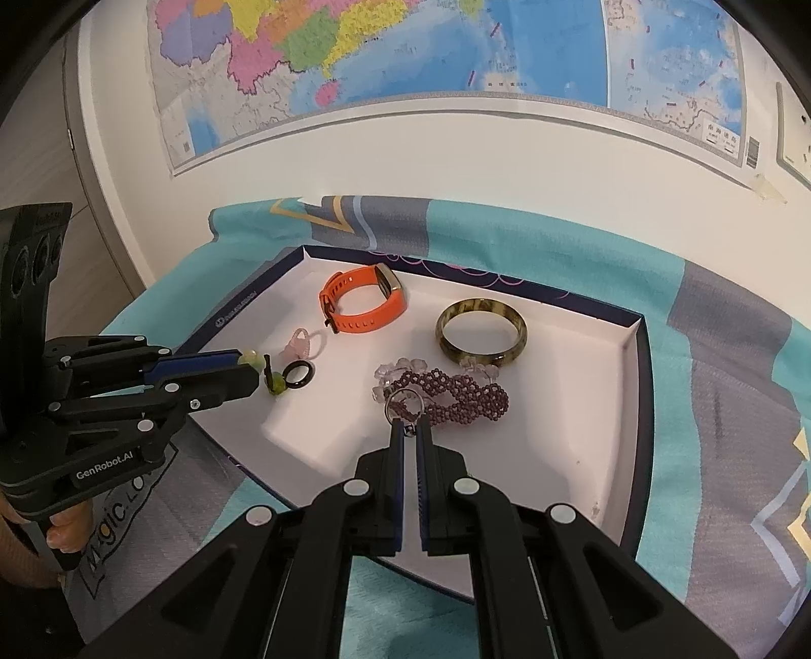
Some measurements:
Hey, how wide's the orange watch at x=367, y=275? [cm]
5.9 cm
